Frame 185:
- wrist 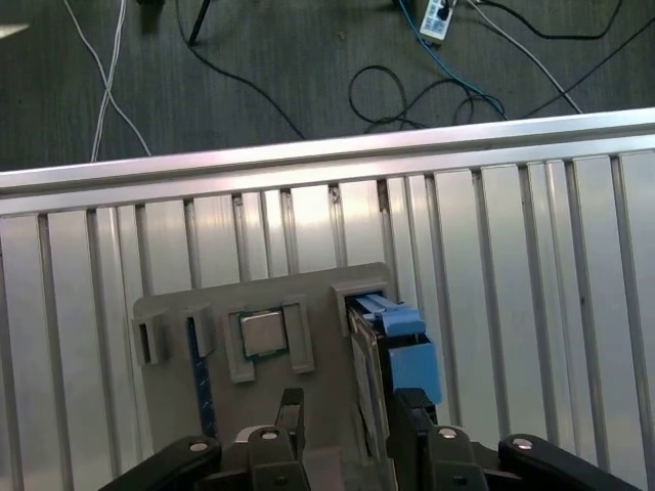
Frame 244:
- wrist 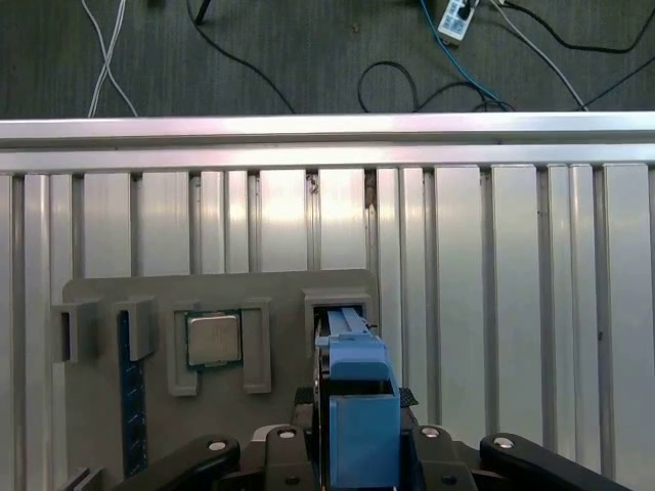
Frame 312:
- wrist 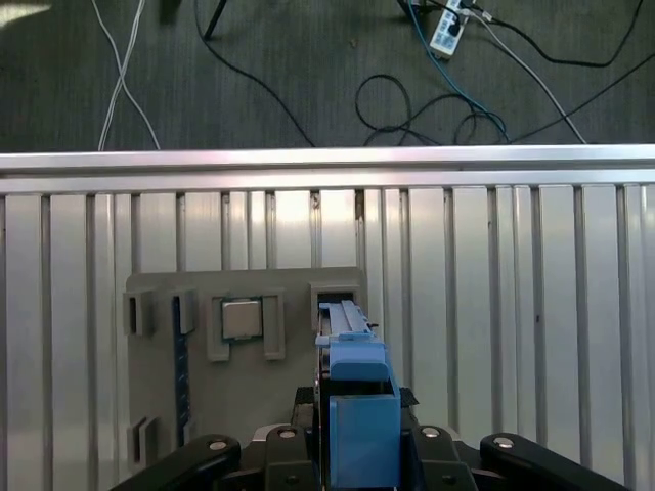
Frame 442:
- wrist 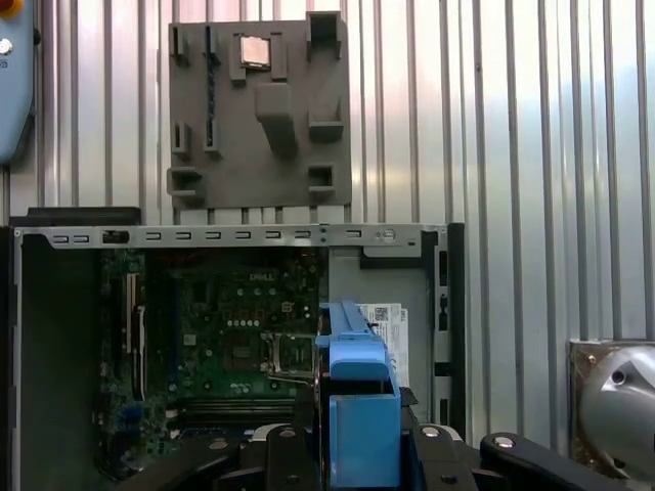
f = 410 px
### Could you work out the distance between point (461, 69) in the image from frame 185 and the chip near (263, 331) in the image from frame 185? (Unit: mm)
1157

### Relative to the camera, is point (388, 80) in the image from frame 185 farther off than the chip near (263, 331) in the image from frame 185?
yes

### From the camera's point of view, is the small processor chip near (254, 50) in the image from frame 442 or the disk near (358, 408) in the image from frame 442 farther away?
small processor chip

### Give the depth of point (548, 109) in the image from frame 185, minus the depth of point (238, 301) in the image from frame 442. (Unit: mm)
748

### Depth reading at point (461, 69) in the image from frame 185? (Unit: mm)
1195

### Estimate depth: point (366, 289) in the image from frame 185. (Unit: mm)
301

